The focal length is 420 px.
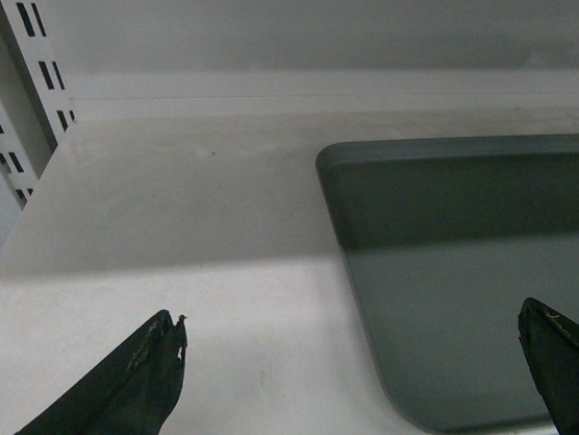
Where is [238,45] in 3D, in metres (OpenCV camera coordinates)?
(-0.048, -0.164, 0.404)

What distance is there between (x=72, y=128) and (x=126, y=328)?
259mm

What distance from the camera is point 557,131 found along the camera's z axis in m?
0.459

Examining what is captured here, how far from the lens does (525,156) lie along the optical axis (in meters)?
0.408

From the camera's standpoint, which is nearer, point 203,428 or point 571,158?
point 203,428

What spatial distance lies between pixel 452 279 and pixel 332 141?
0.638ft

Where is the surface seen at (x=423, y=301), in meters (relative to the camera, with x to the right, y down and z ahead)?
(0.086, 0.054, 0.265)

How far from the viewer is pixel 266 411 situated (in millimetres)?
214

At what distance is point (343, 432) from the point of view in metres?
0.206

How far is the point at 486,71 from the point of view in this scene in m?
0.454

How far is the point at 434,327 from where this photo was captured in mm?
251

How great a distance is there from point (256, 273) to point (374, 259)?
0.082m

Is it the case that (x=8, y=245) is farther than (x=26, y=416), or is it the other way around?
(x=8, y=245)

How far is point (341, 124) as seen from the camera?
0.444 metres

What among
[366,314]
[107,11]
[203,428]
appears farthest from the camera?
[107,11]

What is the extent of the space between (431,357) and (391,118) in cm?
29.5

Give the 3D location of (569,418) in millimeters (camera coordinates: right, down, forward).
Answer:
(57, 41, 82)

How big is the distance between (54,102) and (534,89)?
20.39 inches

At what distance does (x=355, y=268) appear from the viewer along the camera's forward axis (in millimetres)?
285

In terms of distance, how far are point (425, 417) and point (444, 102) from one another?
0.368 metres

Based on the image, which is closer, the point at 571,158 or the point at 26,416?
the point at 26,416

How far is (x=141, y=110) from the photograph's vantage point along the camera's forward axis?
1.429ft

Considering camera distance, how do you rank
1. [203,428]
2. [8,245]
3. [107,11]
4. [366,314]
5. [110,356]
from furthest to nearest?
1. [107,11]
2. [8,245]
3. [366,314]
4. [203,428]
5. [110,356]
